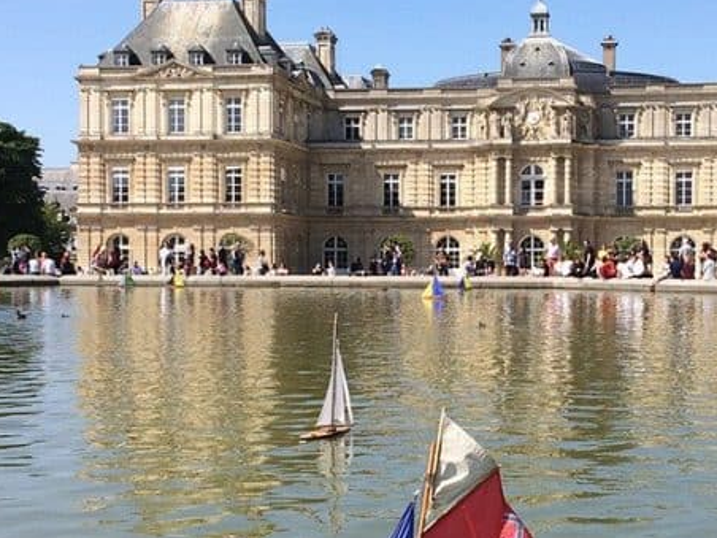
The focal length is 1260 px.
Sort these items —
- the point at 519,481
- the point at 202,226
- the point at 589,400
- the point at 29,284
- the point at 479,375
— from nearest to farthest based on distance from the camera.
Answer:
the point at 519,481, the point at 589,400, the point at 479,375, the point at 29,284, the point at 202,226

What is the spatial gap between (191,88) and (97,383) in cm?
5563

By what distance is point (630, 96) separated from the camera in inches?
2929

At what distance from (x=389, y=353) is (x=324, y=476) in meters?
10.8

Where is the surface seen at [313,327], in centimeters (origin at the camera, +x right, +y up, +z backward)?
(-95, -126, -2712)

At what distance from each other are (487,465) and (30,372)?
45.7ft

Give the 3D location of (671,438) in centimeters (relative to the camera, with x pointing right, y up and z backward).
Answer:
(302, -164, -1190)

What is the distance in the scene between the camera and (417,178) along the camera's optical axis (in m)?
76.1

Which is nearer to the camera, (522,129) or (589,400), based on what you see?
(589,400)

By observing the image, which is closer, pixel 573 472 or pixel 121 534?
pixel 121 534

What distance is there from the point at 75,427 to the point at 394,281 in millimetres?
39670

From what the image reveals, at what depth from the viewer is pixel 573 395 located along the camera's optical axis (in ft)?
49.9

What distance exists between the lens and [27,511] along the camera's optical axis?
363 inches

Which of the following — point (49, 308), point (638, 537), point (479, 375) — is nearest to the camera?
point (638, 537)

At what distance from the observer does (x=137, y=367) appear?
737 inches

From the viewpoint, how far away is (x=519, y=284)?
166ft

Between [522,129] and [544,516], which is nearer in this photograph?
[544,516]

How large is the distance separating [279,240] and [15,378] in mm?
53875

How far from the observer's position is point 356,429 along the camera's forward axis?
12724 mm

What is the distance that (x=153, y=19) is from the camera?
2925 inches

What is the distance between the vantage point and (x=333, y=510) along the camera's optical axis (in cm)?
910

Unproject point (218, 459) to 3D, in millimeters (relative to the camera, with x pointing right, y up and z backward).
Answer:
(-1217, -1665, -11116)

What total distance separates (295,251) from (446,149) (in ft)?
35.4
